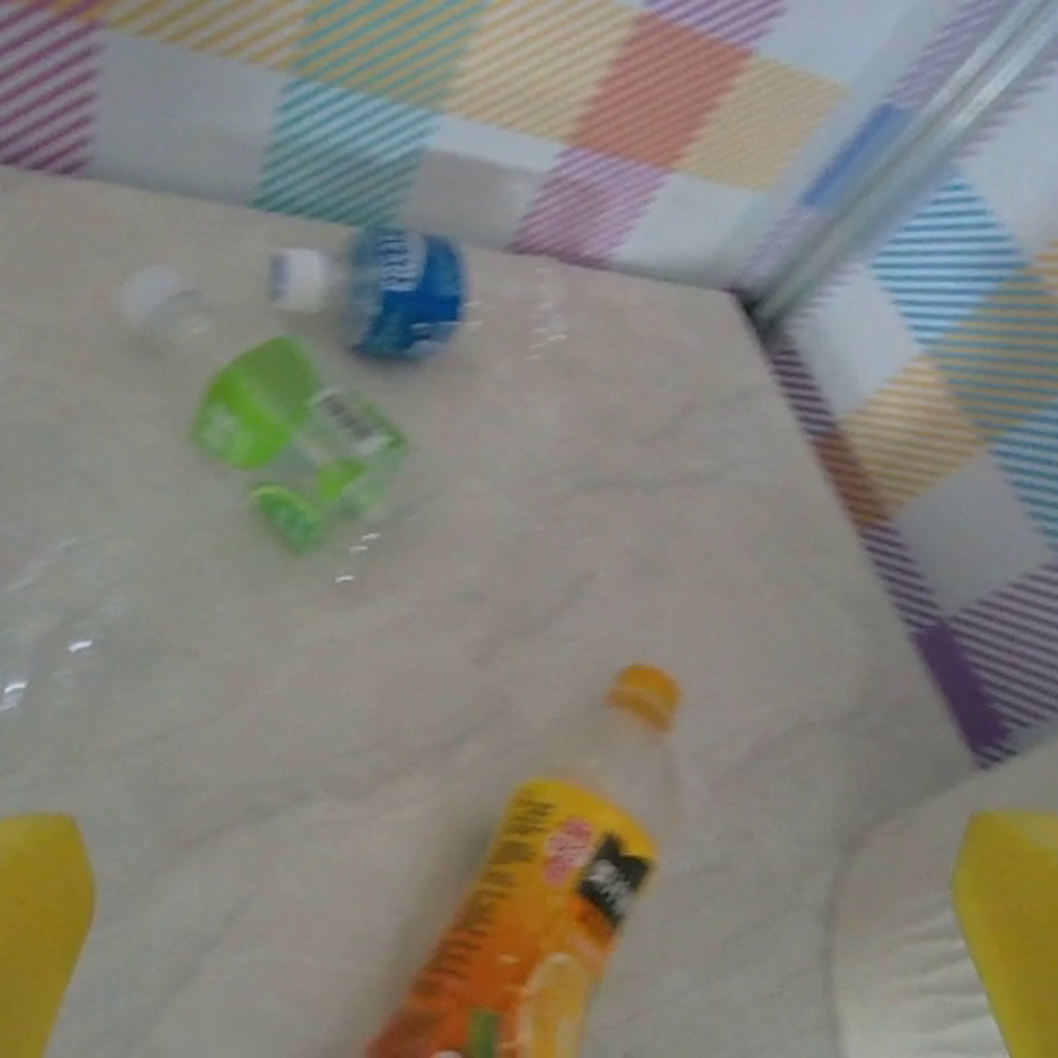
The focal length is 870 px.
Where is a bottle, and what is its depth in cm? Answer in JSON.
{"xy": [505, 986], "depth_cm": 27.2}
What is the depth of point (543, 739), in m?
0.395
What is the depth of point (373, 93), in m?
0.465
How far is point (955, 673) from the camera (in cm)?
61.5
